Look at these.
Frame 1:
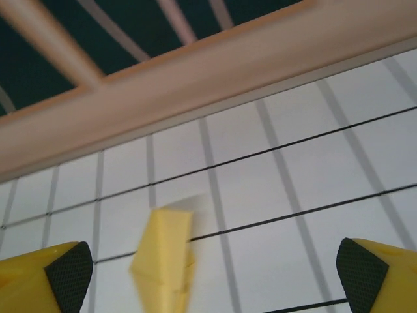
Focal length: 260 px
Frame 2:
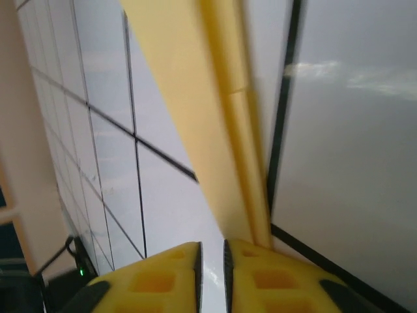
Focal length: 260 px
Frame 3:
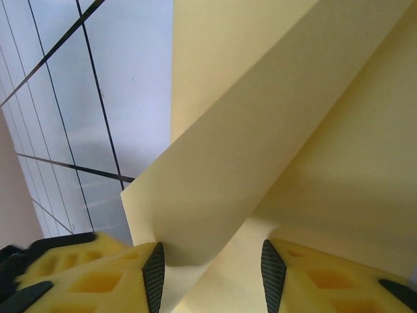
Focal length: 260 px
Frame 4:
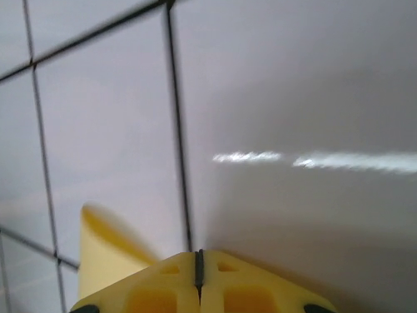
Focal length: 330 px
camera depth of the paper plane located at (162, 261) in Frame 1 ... 334 mm
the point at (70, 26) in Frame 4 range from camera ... 132 mm
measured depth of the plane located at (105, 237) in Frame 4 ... 130 mm
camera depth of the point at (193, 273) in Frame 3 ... 110 mm
